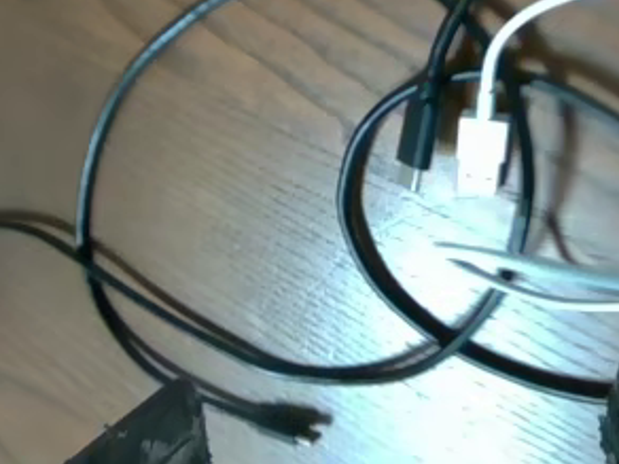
Depth comparison of the spot at (115,240) and the spot at (592,272): the farther is the spot at (115,240).
Depth comparison of the spot at (274,359) and the spot at (573,145): the farther is the spot at (274,359).
Depth comparison of the spot at (463,401) and the spot at (119,253): the farther is the spot at (119,253).
Relative to the camera, the spot at (388,90) sits at a depth of 21.3 cm.
The actual distance between the spot at (115,240) and the spot at (388,90) is close to 14.3 cm.
